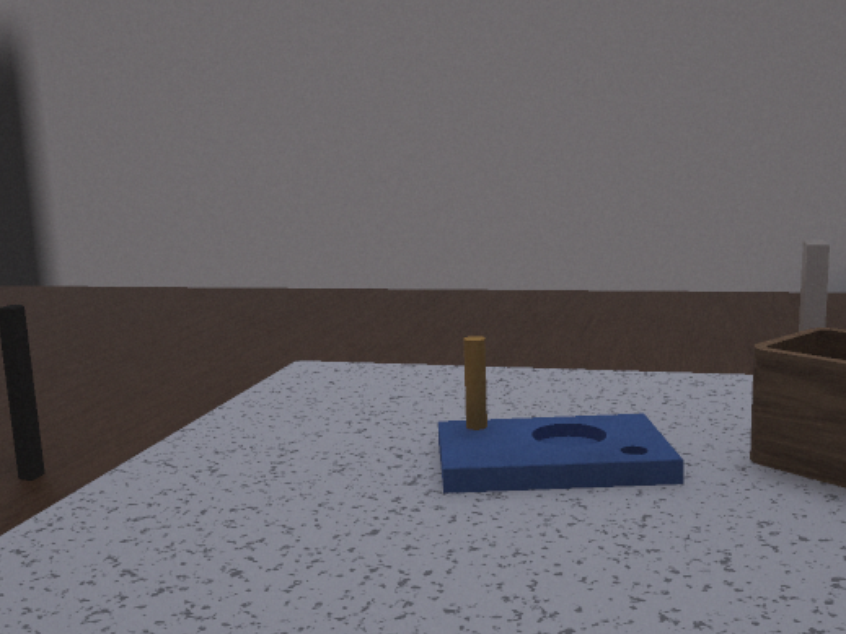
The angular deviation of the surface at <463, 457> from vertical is 90°.
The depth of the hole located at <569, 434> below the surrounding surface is 0.007 metres.
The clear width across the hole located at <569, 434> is 0.038 metres.
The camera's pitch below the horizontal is 11°.
